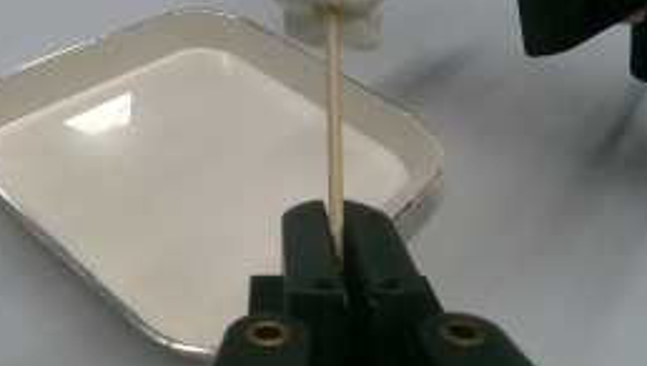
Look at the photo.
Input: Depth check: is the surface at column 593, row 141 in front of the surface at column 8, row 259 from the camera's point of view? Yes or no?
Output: no
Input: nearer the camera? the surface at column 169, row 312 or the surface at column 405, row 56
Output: the surface at column 169, row 312
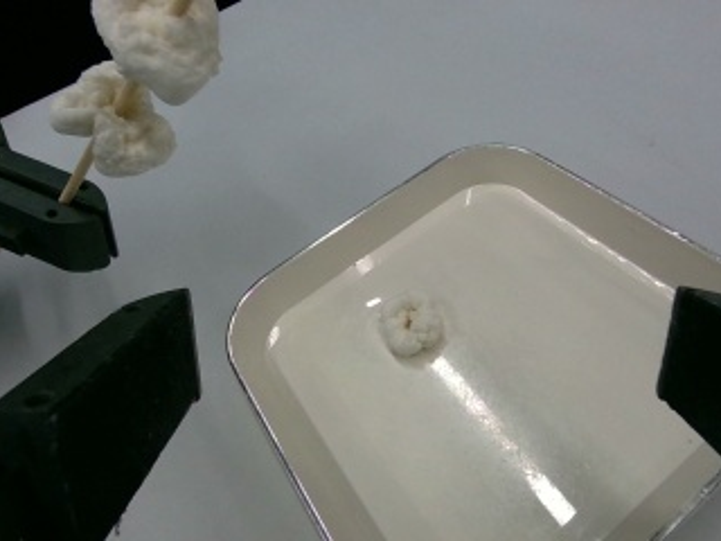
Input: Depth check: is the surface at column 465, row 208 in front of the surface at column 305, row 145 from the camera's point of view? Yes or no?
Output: yes
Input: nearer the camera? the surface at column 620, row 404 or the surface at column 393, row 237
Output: the surface at column 620, row 404
